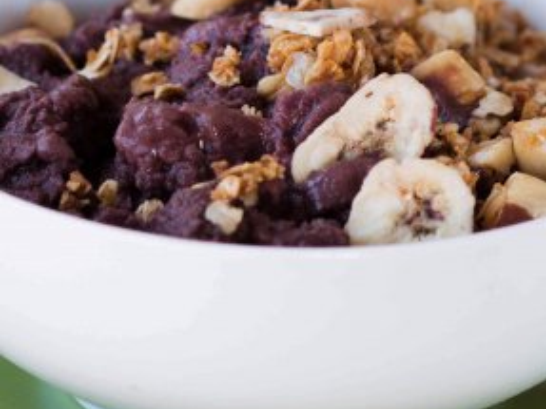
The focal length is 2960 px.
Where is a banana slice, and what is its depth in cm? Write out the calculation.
Pixel: (371, 126)
Edges: (292, 162), (432, 97)
Span in pixels = √((432 − 292)² + (162 − 97)²) = 154 px
True span ≈ 2.9 cm
Depth = focal length × true span / span in pixels = 2960 × 2.9 / 154 = 55.7 cm
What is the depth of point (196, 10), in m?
0.616
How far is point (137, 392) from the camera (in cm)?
53.7
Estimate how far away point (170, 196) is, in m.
0.552
